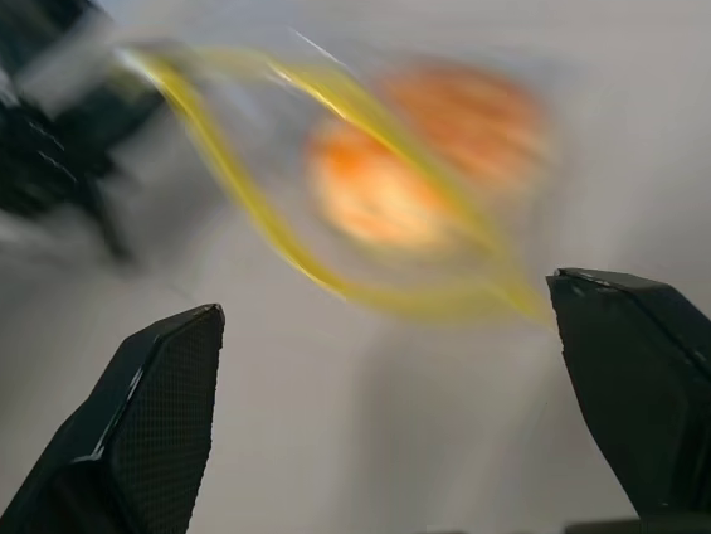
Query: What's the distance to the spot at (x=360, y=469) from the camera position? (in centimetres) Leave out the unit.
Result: 15.5
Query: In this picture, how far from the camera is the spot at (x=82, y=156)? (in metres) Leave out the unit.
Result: 0.224
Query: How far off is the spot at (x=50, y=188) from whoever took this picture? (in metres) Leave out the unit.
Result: 0.220
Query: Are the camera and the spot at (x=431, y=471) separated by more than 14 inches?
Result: Nope
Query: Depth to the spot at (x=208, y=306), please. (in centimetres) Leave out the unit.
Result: 9.8
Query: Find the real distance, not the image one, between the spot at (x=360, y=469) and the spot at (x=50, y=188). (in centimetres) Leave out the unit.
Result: 18.4
